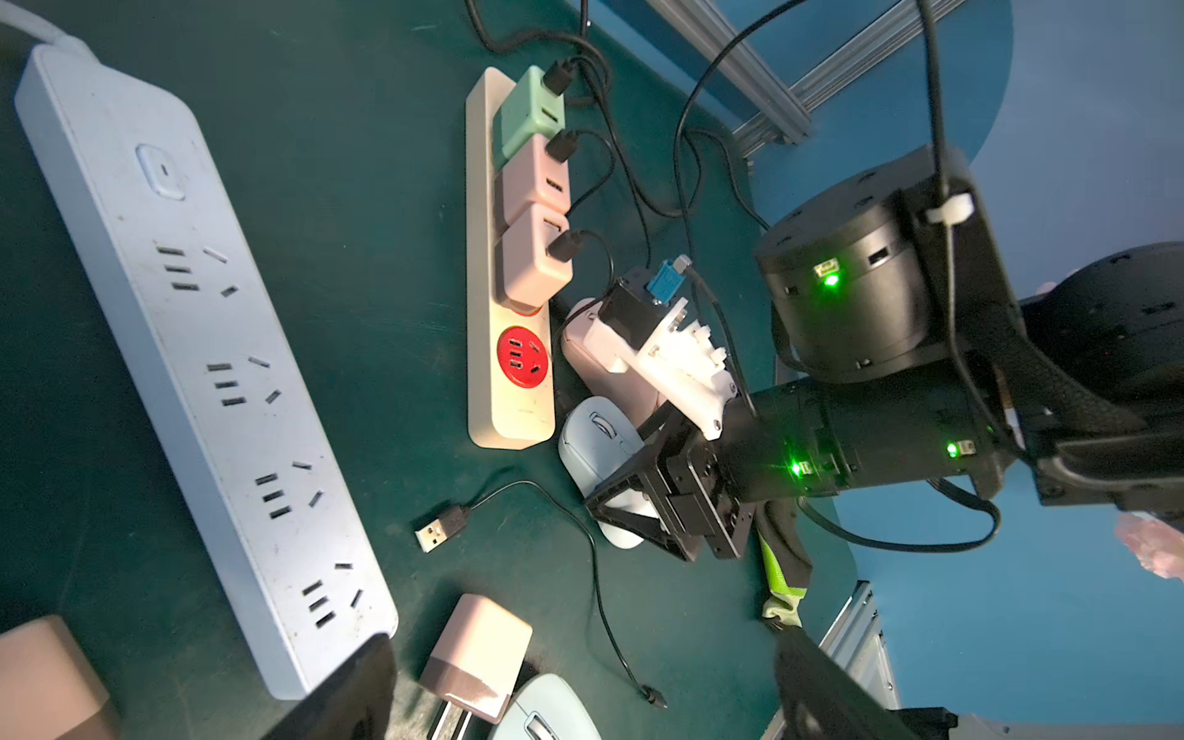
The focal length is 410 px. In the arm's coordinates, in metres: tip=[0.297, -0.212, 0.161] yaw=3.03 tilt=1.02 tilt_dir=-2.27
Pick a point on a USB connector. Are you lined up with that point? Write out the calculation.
USB connector: at (450, 522)
Going straight down, the gripper lands at: (396, 594)
Offset right in the picture ≈ 0.030 m
Offset up in the picture ≈ 0.031 m
Picture right, in the arm's axes = (cos(yaw), sin(yaw)) = (cos(3.03), sin(3.03)) = (-0.994, 0.111)
Picture up, in the arm's axes = (-sin(yaw), cos(yaw)) = (-0.111, -0.994)
Move = offset right × picture right + offset up × picture up = 0.030 × (-0.994, 0.111) + 0.031 × (-0.111, -0.994) = (-0.033, -0.027) m
New position = tip + move = (0.297, -0.212) + (-0.033, -0.027) = (0.264, -0.239) m
Distance to move = √((-0.033)² + (-0.027)²) = 0.043 m
Lined up (within 0.02 m)? 0.043 ≥ 0.02, so no
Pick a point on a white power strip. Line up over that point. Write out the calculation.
White power strip: at (125, 160)
Going straight down, the gripper lands at: (396, 594)
Offset right in the picture ≈ -0.114 m
Offset up in the picture ≈ 0.141 m
Picture right, in the arm's axes = (cos(yaw), sin(yaw)) = (cos(3.03), sin(3.03)) = (-0.994, 0.111)
Picture up, in the arm's axes = (-sin(yaw), cos(yaw)) = (-0.111, -0.994)
Move = offset right × picture right + offset up × picture up = -0.114 × (-0.994, 0.111) + 0.141 × (-0.111, -0.994) = (0.098, -0.153) m
New position = tip + move = (0.297, -0.212) + (0.098, -0.153) = (0.395, -0.365) m
Distance to move = √(0.098² + (-0.153)²) = 0.182 m
Lined up before the move (within 0.02 m)? 0.182 ≥ 0.02, so no
